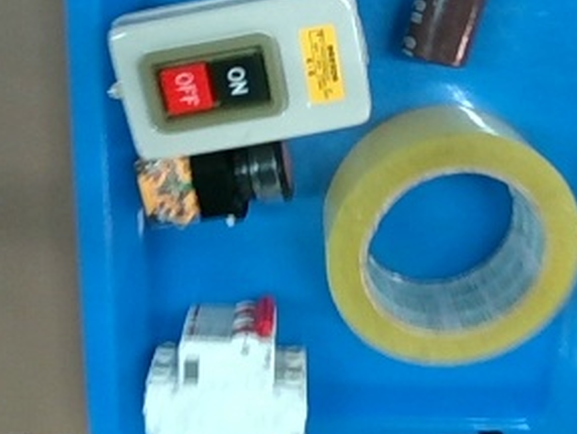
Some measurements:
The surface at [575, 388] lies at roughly 0.402 meters from the camera.
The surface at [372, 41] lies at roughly 0.353 meters from the camera.
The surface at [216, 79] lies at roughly 0.306 meters from the camera.
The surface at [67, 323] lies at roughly 0.407 meters from the camera.
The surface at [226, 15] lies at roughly 0.299 meters from the camera.
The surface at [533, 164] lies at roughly 0.324 meters from the camera.
